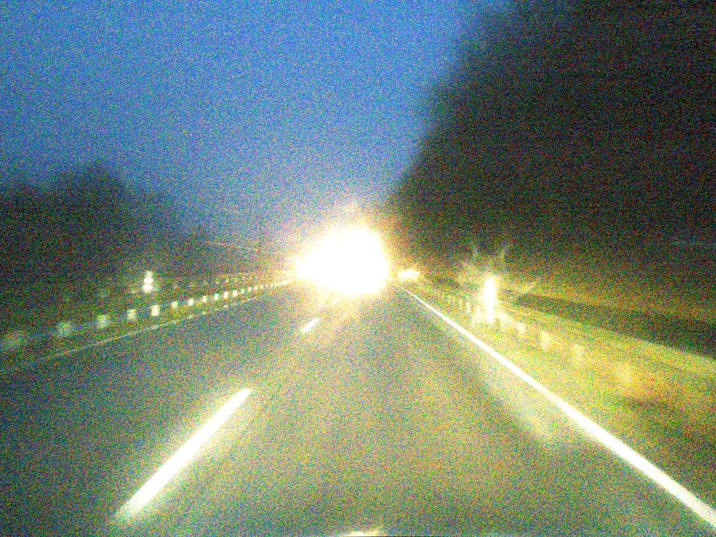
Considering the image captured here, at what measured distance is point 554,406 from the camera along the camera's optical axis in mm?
7678

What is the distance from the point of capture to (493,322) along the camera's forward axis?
17.3 meters

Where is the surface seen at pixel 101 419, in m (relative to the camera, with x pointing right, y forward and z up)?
(-2.39, 6.87, -1.34)

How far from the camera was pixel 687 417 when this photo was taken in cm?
726

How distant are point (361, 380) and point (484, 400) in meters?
1.79

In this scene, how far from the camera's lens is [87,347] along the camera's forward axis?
1282 cm

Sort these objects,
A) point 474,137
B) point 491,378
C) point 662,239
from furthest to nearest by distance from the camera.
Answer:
1. point 474,137
2. point 662,239
3. point 491,378

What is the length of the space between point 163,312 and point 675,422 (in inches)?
643

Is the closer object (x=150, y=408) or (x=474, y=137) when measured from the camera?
(x=150, y=408)

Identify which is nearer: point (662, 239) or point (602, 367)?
point (602, 367)

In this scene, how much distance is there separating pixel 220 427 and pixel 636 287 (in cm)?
894

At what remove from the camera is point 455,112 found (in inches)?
1364

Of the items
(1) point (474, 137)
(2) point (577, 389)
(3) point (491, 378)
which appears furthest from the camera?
(1) point (474, 137)

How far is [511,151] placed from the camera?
108ft

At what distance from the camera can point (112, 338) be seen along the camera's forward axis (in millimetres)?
14093

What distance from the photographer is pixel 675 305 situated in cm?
1089

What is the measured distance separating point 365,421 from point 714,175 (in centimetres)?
1131

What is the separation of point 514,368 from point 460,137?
2501cm

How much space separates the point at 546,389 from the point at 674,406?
1533 mm

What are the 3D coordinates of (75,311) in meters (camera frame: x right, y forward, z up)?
(-5.37, 14.01, -0.77)

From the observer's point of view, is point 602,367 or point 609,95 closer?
point 602,367

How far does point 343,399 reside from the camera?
804 centimetres

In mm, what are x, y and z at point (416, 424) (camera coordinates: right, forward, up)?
(553, 6770, -1400)
